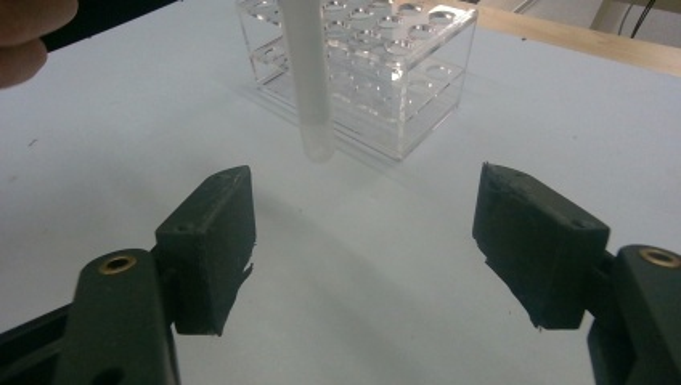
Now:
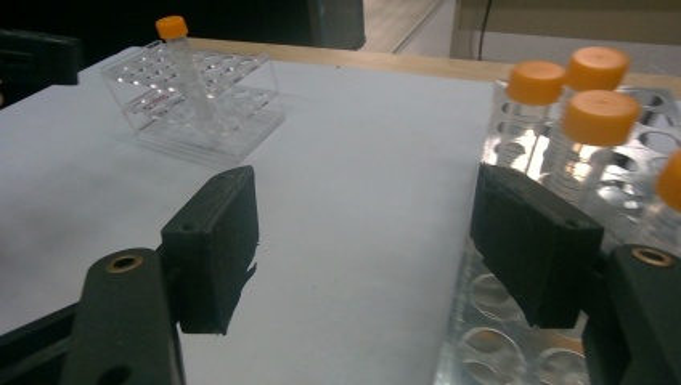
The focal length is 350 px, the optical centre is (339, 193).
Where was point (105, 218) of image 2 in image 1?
hidden
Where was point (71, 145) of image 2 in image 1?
[182, 88]
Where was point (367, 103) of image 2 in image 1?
[575, 103]
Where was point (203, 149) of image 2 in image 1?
[344, 129]
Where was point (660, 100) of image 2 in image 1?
out of view
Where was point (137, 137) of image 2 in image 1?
[259, 92]
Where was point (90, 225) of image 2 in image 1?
hidden
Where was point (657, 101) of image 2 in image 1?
out of view
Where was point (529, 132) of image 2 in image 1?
out of view
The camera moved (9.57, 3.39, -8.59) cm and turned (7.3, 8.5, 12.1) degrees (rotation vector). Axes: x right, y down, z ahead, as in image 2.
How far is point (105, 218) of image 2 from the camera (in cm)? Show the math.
In image 1: hidden, so can't triangulate
Depth ≈ 29.1 cm
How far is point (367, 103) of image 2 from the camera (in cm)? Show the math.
In image 1: (575, 103)
Lens distortion: small
With the camera's turn undone = (575, 103) rotated by (-7.3, -8.5, -12.1) degrees = (484, 117)
Shift in x = 484 - 367 = 117 px
Pixels from centre = 484 - 339 = 145 px
Depth = (focal length · move right - pixels from centre · move ahead) / shift = (350 · 9.57 - 145 · (-8.59)) / 117 = (3349.5 - (-1245.55)) / 117 = 4595.05 / 117 = 39.3 cm
